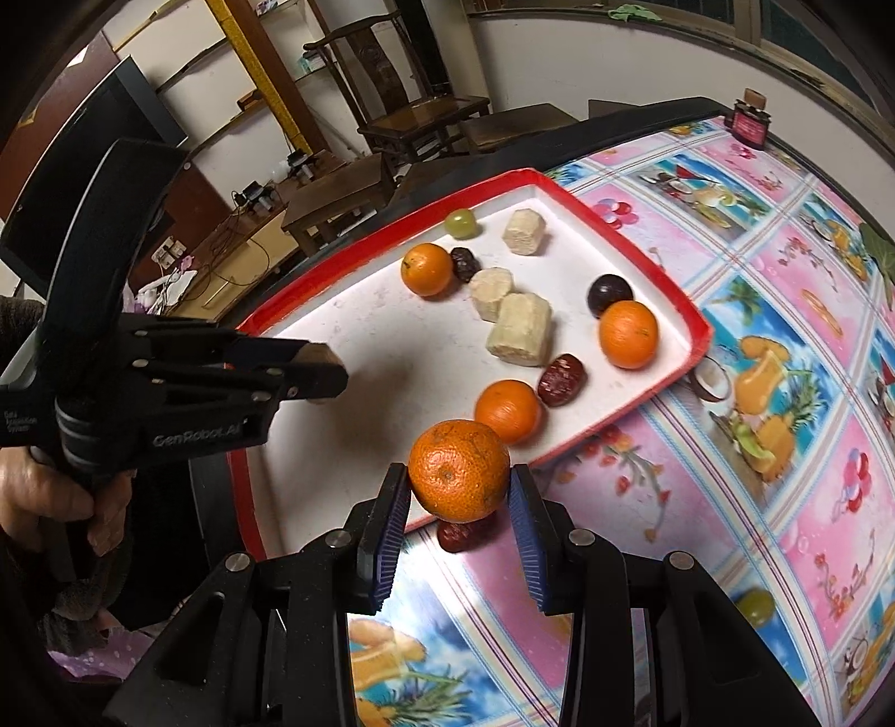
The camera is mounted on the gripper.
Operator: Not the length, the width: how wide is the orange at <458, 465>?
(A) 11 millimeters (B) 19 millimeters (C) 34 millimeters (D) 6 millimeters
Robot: C
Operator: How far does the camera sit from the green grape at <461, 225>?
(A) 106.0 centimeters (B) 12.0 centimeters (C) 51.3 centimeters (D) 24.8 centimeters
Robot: D
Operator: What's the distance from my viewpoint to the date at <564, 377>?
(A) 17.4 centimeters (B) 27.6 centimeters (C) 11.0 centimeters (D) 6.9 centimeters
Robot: A
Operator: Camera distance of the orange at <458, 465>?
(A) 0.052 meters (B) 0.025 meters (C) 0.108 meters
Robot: C
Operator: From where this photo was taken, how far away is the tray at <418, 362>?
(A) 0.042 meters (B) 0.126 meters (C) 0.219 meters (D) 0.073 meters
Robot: C
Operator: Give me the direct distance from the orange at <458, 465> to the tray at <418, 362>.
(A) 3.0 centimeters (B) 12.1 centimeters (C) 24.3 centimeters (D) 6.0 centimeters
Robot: B
